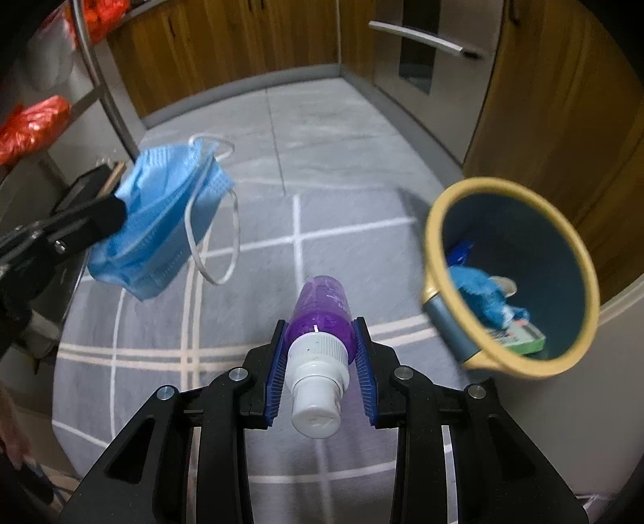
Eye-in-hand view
**What's the range from the camera to point column 313, row 462? Use inches. Just the number.**
6.3

**The purple bottle located at column 322, row 306 is how far from the camera? Use inches. Just the number.**
4.3

**Depth-wise, point column 275, row 373 or point column 323, row 200: which comes first?**
point column 275, row 373

